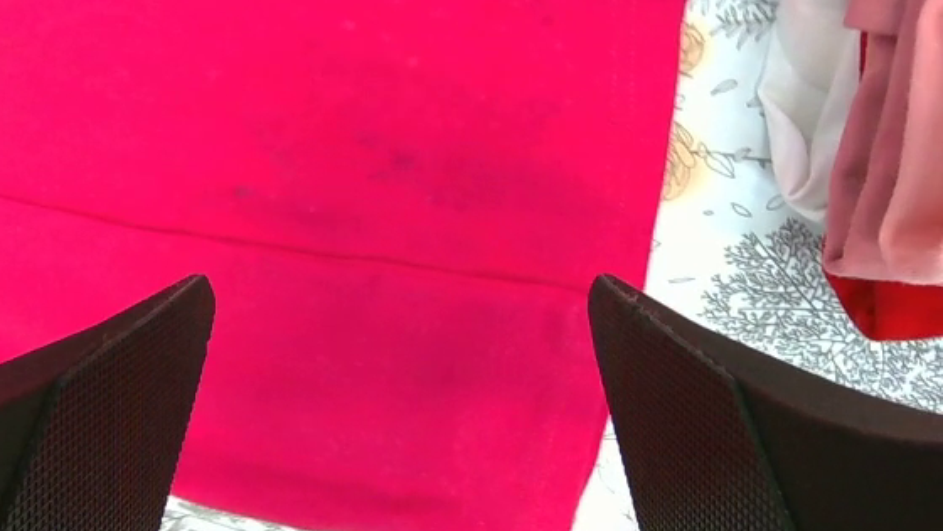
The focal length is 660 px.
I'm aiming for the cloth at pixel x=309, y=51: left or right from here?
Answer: From what I can see, left.
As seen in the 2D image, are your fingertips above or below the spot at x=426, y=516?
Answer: The fingertips appear above the spot at x=426, y=516 in the 2D image.
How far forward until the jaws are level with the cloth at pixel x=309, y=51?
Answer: Around 4.3 in forward.
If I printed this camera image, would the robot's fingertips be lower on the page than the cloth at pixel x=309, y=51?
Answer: Yes.
